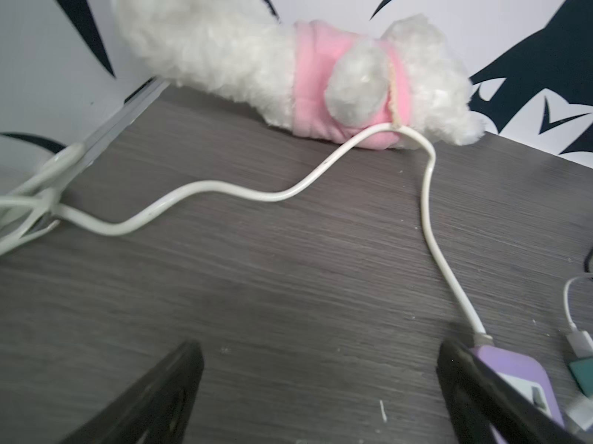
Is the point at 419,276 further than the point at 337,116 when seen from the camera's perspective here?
Yes

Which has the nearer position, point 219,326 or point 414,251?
point 219,326

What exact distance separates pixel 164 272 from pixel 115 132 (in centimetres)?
14.4

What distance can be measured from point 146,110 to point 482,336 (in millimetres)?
343

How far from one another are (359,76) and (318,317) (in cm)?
15.3

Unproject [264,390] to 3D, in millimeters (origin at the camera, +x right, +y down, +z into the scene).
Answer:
(-17, 88, 144)

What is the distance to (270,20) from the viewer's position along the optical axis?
18.1 centimetres

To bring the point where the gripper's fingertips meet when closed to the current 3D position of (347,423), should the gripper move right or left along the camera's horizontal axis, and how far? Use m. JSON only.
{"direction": "right", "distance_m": 0.022}

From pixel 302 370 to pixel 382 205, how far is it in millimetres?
155

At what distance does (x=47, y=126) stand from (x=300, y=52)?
0.217 metres

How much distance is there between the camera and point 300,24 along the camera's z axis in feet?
0.668

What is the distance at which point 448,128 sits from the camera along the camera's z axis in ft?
0.722

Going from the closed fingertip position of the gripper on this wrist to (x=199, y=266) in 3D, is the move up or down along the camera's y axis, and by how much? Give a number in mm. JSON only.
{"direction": "up", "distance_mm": 19}

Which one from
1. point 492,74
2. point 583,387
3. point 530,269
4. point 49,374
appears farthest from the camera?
point 492,74

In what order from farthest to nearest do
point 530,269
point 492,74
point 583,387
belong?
point 492,74
point 530,269
point 583,387

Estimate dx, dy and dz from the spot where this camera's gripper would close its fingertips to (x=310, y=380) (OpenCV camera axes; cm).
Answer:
(0.1, 4.1, 5.4)

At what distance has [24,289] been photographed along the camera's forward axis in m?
0.151

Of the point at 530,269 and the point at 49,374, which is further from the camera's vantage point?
the point at 530,269

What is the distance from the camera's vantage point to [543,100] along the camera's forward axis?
0.364 metres

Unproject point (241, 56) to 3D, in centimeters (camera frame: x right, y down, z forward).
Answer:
(-3.7, -10.7, 17.2)

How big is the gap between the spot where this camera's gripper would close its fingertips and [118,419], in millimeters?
60

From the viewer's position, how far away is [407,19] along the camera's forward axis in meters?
0.218

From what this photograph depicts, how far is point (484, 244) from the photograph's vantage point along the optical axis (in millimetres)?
239

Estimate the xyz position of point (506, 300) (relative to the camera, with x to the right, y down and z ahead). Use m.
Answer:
(0.185, 0.065, 0.206)

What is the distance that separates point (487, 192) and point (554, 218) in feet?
0.306

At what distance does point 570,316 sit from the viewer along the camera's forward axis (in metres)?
0.210

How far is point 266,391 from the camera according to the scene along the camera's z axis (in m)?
0.144
